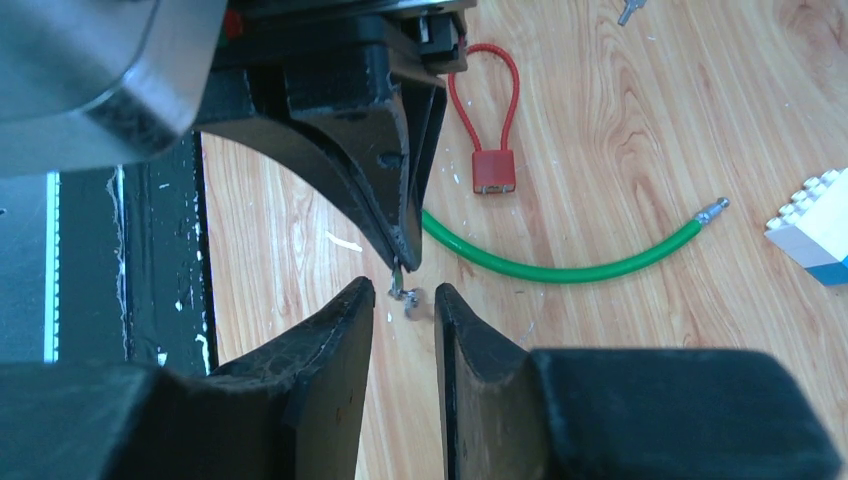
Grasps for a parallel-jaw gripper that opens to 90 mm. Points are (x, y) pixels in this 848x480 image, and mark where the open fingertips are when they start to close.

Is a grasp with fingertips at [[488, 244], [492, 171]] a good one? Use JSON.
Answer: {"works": false, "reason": "finger_hits_object"}

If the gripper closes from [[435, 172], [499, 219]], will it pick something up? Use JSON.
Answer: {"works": false, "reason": "slips"}

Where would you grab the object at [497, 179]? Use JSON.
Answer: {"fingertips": [[458, 175], [524, 174]]}

